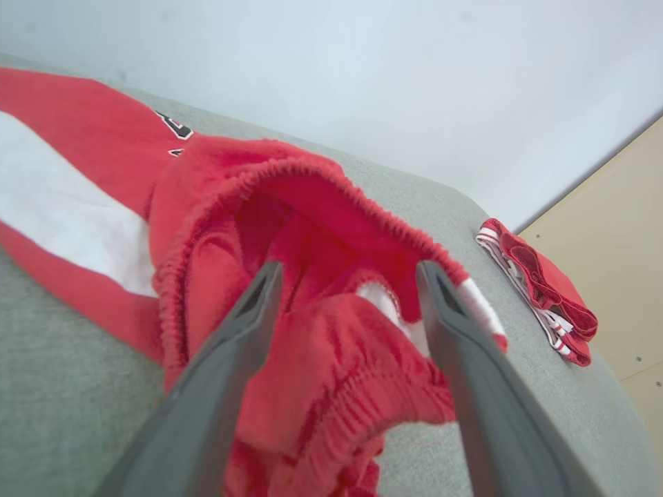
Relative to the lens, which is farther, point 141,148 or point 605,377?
point 605,377

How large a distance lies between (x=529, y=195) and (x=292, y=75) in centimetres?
76.9

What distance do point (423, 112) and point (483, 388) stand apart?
0.614 metres

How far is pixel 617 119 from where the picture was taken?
0.775 meters

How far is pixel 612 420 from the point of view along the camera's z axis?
1.014 feet

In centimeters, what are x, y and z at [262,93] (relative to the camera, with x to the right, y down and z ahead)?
(-9.7, -21.6, 46.8)

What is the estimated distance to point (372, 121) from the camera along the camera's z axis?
0.580 m

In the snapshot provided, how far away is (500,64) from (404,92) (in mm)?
184

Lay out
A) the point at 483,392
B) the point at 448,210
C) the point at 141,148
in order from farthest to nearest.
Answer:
the point at 448,210, the point at 141,148, the point at 483,392

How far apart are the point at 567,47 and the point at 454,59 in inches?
9.08

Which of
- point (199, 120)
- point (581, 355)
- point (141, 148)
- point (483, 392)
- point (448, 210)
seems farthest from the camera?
point (448, 210)

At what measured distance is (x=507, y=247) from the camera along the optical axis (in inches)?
14.74

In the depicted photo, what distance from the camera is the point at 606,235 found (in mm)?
771

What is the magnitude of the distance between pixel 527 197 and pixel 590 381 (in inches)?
28.31

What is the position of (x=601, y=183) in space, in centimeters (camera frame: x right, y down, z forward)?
(65.6, -15.9, 78.6)

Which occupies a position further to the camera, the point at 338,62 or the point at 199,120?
the point at 338,62

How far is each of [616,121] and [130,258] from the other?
1.063 m

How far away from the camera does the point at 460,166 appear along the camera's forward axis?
74.0 cm

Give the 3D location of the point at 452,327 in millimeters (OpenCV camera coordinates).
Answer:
(29, 19, 81)

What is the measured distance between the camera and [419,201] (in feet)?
1.212

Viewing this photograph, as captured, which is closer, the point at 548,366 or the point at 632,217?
the point at 548,366

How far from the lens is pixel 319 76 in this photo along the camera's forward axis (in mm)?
478

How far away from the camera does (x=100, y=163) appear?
129mm
